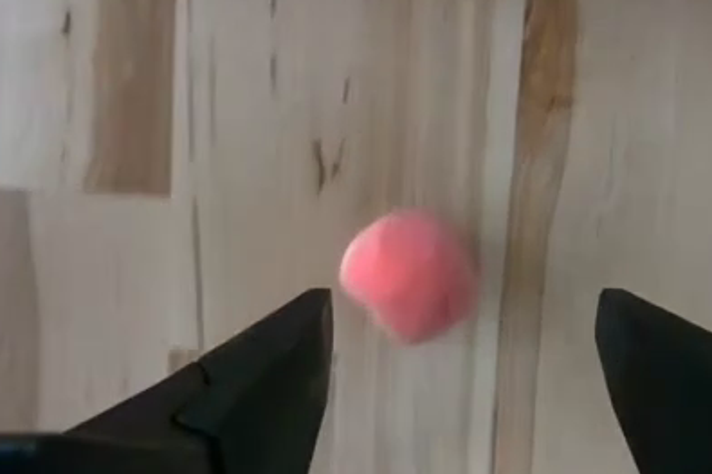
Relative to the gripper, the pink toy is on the left.
